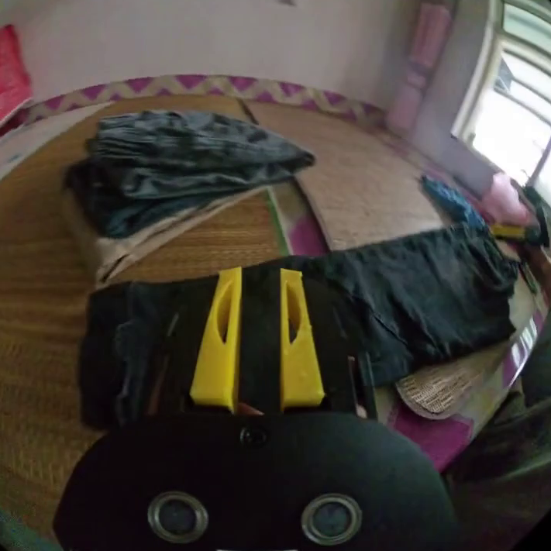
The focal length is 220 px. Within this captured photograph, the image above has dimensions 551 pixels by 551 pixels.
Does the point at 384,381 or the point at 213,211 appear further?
the point at 213,211

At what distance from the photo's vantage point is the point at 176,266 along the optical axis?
28.7 centimetres

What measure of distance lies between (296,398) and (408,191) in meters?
0.90

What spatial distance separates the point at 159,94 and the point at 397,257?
5.801 ft

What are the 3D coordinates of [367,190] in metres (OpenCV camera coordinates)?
(0.282, -0.255, 0.603)

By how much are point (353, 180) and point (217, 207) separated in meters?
0.47

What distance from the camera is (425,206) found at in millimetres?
666

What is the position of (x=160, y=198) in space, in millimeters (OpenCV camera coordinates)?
(-162, -109, 271)

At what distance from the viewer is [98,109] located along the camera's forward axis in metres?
0.83

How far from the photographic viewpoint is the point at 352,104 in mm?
1451

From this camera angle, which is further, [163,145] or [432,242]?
[432,242]

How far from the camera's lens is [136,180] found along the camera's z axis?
234 mm

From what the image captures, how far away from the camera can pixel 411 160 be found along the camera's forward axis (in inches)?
42.75

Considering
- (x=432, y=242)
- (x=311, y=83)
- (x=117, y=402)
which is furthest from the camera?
(x=311, y=83)

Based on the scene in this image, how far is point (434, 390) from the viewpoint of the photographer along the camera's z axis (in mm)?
256

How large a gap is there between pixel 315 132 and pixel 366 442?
45.28 inches

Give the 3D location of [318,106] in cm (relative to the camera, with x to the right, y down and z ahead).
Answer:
(37.2, -135.5, 143.8)

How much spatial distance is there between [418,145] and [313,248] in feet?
6.00

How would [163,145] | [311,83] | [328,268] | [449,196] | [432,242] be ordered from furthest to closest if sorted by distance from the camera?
[311,83] → [449,196] → [432,242] → [328,268] → [163,145]

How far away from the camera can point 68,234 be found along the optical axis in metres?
0.27

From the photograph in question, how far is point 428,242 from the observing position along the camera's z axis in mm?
492

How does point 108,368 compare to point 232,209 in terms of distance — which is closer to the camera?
point 108,368

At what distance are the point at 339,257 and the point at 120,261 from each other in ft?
1.11
